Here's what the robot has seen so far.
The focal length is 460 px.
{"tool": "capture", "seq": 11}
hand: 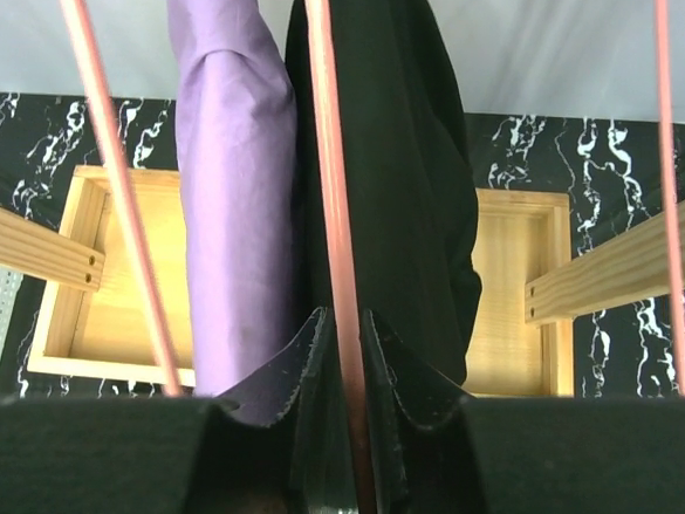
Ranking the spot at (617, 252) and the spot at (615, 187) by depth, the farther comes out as the spot at (615, 187).
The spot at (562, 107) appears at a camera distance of 56.3 centimeters.
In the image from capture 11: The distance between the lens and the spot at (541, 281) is 47.9 centimeters.
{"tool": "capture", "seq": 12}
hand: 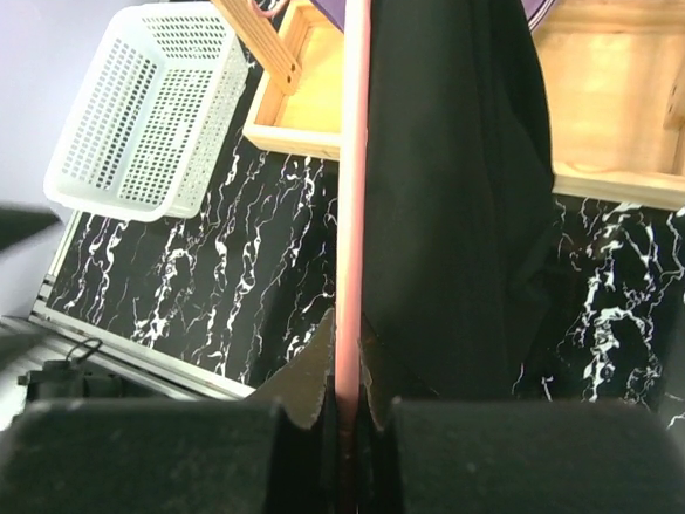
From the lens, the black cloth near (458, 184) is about 18.6 centimeters away.
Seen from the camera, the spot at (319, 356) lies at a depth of 10.0 centimeters.
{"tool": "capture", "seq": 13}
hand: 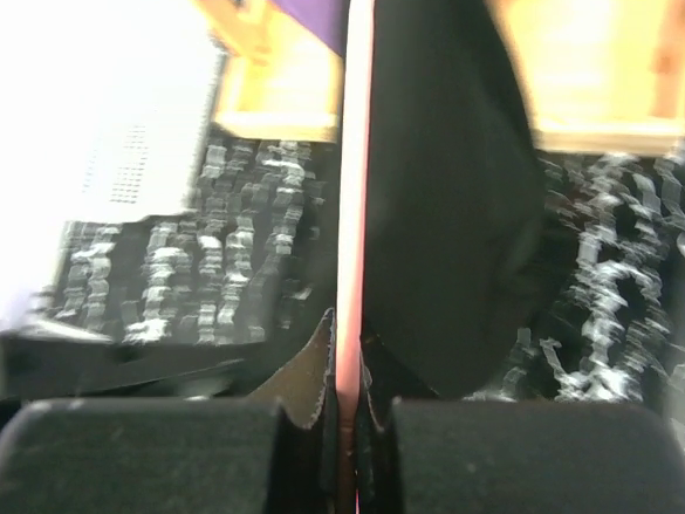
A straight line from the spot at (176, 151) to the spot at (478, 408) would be 79.0 centimeters long.
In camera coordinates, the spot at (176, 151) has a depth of 74.9 centimeters.
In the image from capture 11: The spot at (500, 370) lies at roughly 50.4 centimeters from the camera.
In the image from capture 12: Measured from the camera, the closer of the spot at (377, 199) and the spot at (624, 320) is the spot at (377, 199).
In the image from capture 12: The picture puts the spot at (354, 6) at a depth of 9.4 centimeters.
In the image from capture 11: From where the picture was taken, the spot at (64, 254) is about 48.8 centimeters away.
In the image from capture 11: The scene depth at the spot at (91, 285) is 54.3 centimeters.
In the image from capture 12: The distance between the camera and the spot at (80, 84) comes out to 86.8 centimeters.
